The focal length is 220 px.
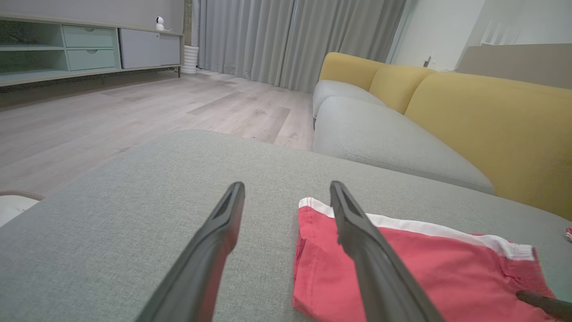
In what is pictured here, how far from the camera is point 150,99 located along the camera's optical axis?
1.805 metres

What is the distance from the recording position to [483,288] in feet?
0.735

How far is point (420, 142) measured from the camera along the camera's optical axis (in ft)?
2.717

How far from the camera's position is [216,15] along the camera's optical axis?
3389 millimetres

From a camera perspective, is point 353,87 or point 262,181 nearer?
point 262,181

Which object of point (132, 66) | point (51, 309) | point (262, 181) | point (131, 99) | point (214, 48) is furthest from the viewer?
point (214, 48)

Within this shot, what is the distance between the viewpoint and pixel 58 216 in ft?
0.789

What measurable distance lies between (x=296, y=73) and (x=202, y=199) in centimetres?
372.4

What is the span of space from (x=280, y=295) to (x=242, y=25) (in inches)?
160.20

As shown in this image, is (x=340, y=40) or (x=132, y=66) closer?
(x=132, y=66)

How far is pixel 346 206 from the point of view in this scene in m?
0.087

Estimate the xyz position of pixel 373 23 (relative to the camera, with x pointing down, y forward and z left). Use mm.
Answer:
(-2167, 3167, -1292)

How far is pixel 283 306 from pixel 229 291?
5.2 cm

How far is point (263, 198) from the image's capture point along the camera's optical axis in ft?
1.034

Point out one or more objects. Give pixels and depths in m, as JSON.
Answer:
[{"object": "low cabinet", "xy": [89, 49], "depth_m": 1.535}]

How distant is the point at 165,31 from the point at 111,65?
79.1 centimetres

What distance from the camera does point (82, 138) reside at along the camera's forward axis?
1078mm

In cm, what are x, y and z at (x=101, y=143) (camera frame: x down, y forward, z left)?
(-13.3, 107.0, 93.2)
